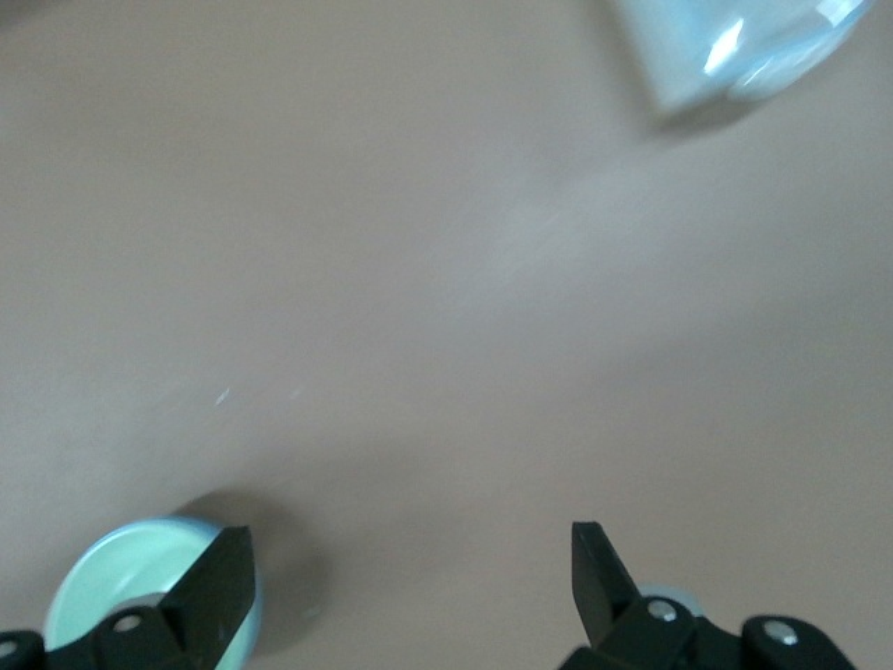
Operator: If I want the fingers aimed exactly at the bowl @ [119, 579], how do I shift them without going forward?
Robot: left: 226mm; down: 140mm
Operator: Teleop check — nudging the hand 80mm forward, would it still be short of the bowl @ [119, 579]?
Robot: yep
